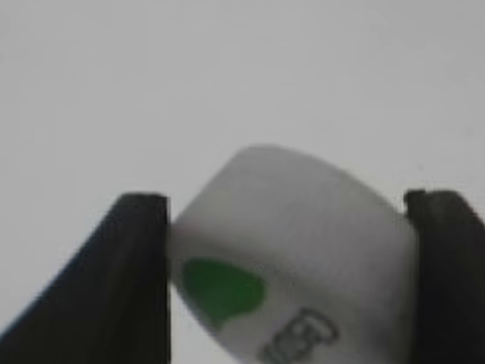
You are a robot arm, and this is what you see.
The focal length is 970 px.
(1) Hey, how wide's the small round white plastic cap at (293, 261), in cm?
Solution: Approximately 3.0 centimetres
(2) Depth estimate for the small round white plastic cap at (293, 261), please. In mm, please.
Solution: Approximately 105 millimetres
